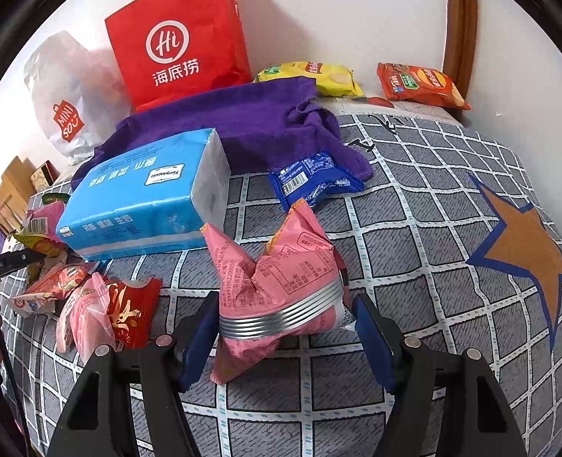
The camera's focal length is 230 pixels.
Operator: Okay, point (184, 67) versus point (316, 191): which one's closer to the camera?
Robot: Point (316, 191)
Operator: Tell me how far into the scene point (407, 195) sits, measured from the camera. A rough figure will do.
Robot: 17 cm
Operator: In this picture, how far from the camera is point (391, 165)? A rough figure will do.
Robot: 19 cm
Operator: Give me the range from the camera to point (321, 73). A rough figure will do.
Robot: 33 cm
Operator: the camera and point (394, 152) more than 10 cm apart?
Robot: Yes
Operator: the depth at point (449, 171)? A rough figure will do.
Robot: 19 cm
